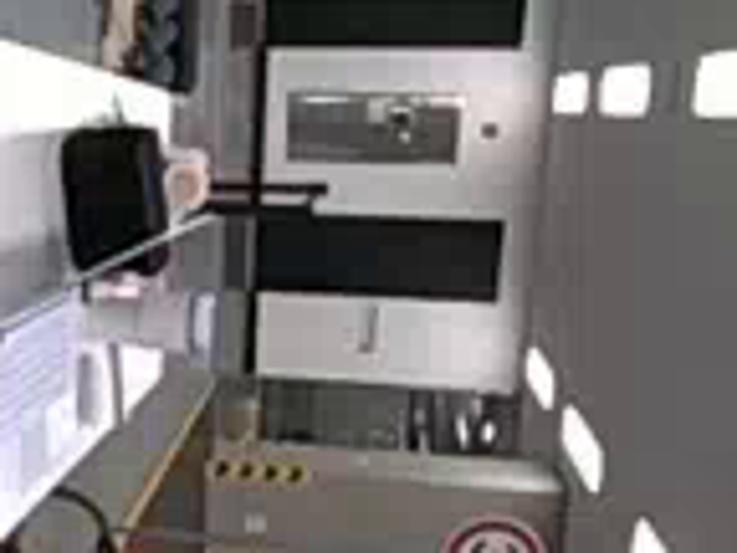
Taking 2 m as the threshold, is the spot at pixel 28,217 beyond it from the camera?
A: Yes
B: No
B
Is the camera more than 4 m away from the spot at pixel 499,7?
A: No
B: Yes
B
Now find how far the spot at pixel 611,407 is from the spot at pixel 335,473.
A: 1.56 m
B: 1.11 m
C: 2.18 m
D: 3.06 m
C
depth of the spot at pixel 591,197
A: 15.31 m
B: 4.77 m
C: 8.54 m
C
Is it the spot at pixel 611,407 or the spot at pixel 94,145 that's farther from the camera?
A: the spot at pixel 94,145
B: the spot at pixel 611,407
B
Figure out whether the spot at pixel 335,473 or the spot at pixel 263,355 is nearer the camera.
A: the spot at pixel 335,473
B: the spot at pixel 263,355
A
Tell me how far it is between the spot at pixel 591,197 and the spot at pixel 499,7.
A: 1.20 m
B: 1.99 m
B
